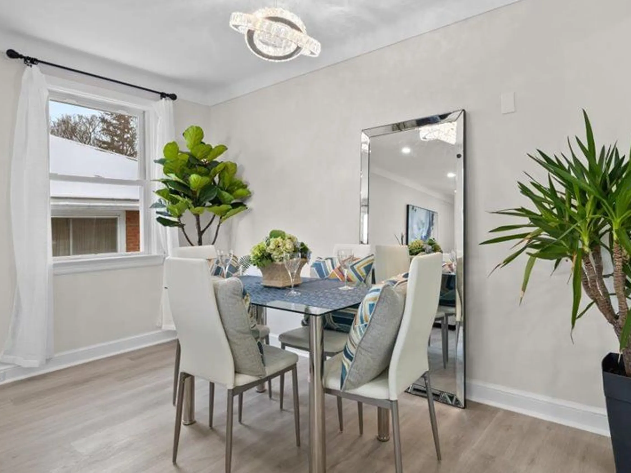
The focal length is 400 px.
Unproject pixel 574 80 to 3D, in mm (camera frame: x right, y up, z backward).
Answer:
(1516, 905, -2240)

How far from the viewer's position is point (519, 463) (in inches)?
75.9

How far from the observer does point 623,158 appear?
5.79 ft

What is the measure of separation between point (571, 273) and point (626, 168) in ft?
2.70

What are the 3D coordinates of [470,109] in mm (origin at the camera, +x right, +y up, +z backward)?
(1063, 856, -2642)

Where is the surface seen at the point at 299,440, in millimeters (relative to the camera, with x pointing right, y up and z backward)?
(-76, -1130, -2195)

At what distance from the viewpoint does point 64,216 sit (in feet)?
12.3

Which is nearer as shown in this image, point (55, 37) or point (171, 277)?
point (171, 277)

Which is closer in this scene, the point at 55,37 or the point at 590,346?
the point at 590,346

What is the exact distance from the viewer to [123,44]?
11.3ft

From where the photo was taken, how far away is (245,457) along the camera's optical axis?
6.90ft

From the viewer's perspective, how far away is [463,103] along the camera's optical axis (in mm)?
2674

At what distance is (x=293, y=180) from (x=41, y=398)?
2.56m

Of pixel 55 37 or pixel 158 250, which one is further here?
pixel 158 250

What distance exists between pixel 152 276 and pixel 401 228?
268 centimetres

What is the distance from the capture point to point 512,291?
2456mm

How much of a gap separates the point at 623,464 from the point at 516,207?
142cm

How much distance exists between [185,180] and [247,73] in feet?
4.06

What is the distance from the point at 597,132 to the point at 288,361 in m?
2.15

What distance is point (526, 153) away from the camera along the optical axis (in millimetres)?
2395

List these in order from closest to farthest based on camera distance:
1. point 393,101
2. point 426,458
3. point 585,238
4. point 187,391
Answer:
point 585,238, point 426,458, point 187,391, point 393,101

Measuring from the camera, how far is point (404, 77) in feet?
9.72

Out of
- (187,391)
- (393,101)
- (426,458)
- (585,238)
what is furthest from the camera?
(393,101)
